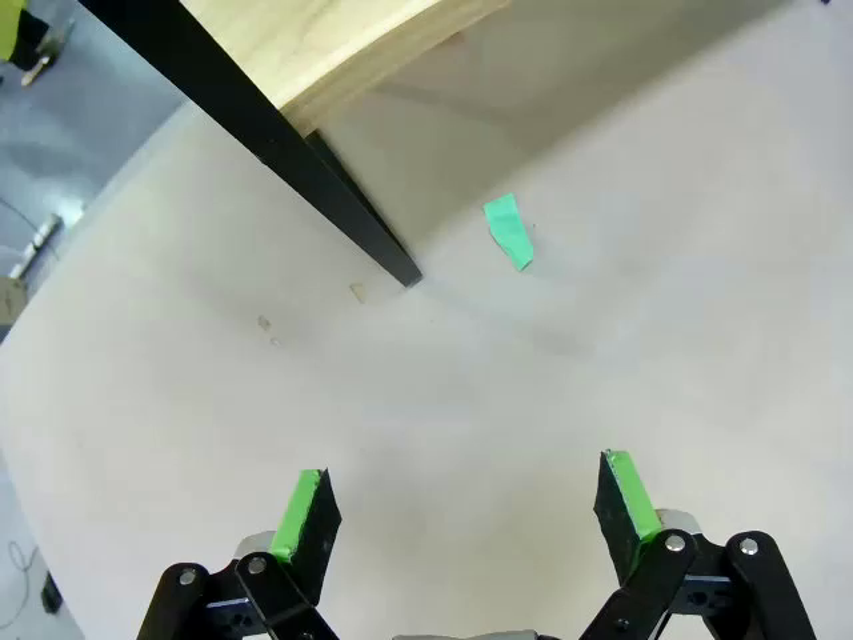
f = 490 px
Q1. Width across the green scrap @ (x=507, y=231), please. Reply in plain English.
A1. Best guess: 1.8 centimetres.

